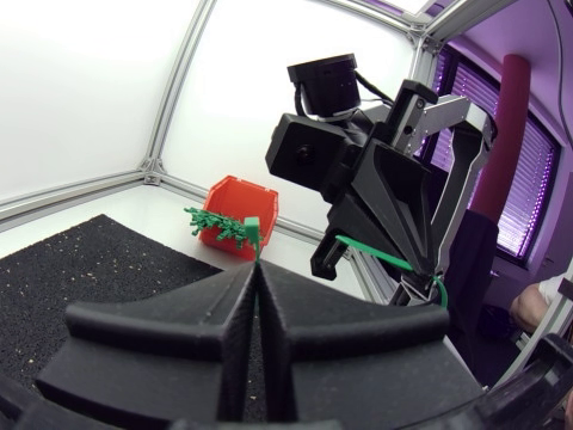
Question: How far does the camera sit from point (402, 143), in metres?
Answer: 0.163m

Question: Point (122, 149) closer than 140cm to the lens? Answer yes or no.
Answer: yes

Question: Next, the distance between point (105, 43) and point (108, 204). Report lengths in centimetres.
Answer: 36.9cm

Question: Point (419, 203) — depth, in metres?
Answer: 0.151m

